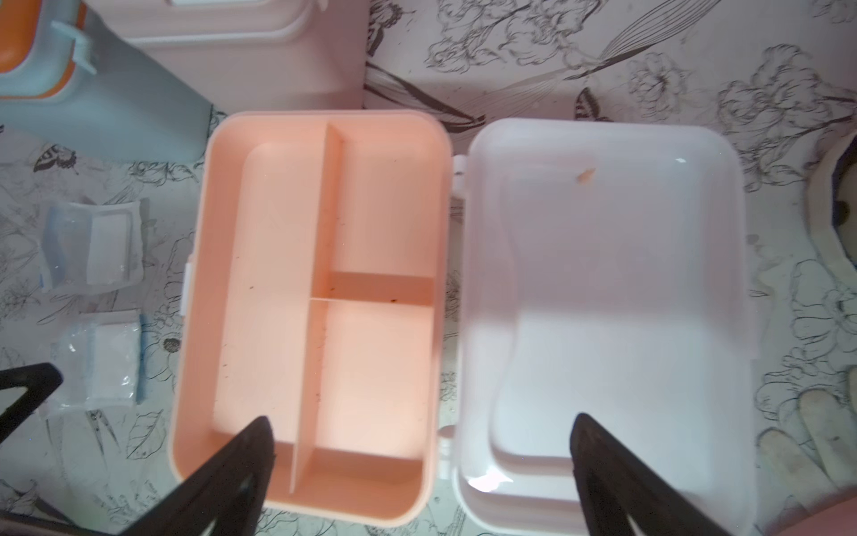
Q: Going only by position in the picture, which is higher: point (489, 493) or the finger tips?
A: The finger tips.
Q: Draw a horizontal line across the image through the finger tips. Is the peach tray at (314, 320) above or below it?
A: Above.
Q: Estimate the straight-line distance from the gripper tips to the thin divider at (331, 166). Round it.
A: 16 cm.
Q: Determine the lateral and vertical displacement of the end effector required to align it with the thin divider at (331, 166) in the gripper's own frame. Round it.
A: 6 cm left; 5 cm up.
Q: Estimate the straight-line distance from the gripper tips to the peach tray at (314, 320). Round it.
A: 11 cm.
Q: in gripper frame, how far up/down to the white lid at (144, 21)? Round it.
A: 13 cm up.
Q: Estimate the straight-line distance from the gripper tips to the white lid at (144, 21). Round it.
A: 29 cm.
